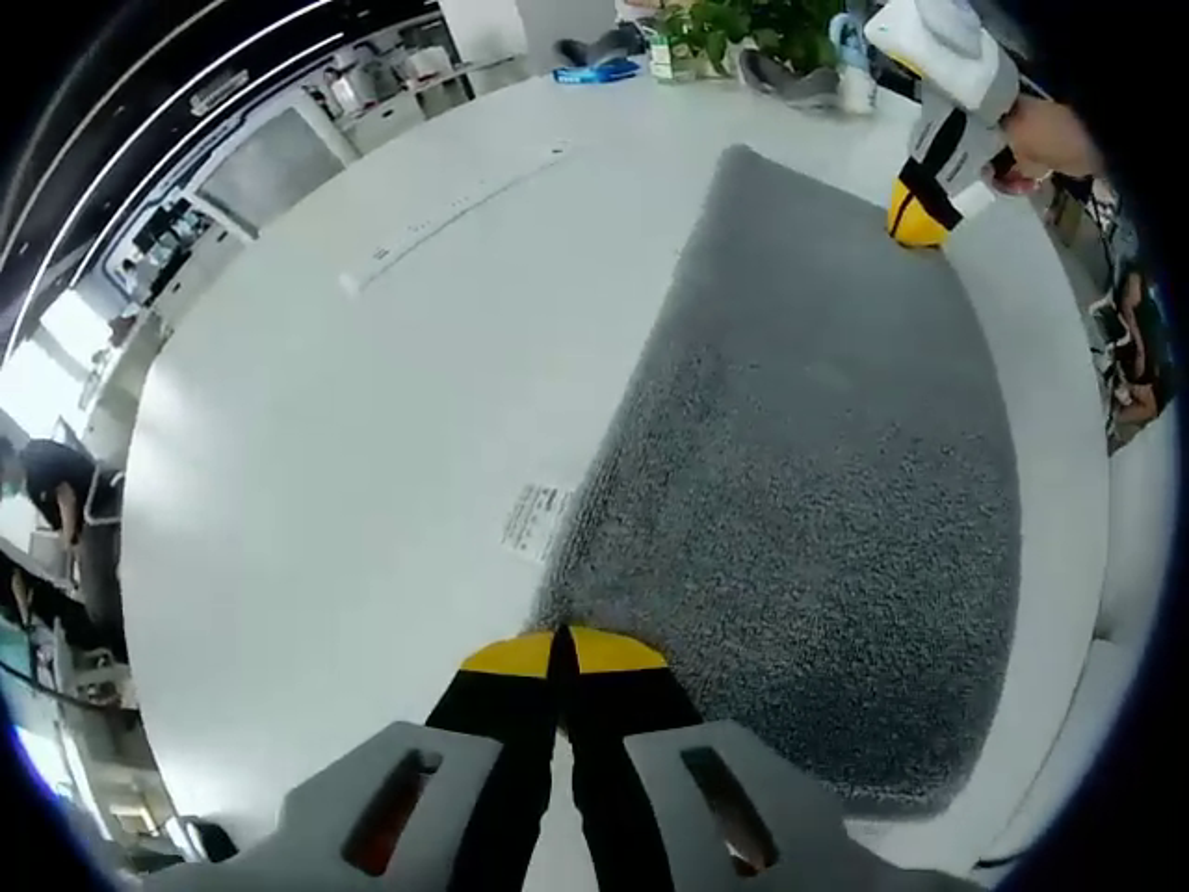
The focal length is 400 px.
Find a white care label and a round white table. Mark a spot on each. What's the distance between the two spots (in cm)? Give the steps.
White care label: at (528, 519), depth ≈ 14.9 cm
Round white table: at (333, 484), depth ≈ 17.6 cm
Offset in the image plane ≈ 10.9 cm
Depth offset = 17.6 − 14.9 = 2.7 cm
Total distance = √(offset in the image plane² + depth offset²) = √(10.9² + 2.7²) = 11.2 cm
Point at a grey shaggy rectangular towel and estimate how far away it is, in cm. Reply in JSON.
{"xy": [818, 484], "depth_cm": 12.0}
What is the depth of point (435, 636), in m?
0.133
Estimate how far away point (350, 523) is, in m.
0.163
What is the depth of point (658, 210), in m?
0.228
